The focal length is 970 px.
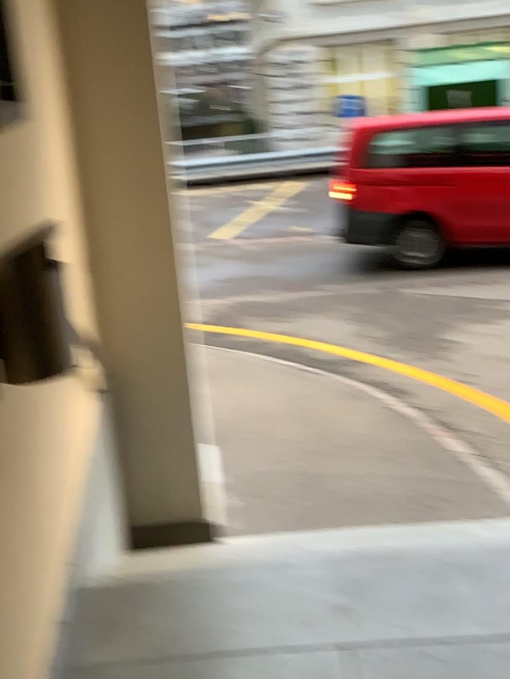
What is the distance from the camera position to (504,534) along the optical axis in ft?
10.3

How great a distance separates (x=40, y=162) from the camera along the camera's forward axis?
3.92 metres

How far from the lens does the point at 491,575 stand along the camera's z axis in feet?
9.15

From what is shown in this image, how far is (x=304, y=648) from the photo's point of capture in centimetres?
250

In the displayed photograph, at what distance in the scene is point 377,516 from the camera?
477 cm

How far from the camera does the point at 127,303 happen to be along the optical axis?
180 inches

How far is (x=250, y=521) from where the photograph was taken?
16.1 ft

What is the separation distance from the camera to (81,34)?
4.25 m

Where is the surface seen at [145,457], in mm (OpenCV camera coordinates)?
(-532, 567, 4776)

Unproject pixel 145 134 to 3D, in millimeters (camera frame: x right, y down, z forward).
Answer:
(-501, -936, 4356)

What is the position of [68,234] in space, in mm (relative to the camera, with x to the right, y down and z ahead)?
(-856, -479, 4394)

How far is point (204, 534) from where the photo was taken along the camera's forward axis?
4894 mm
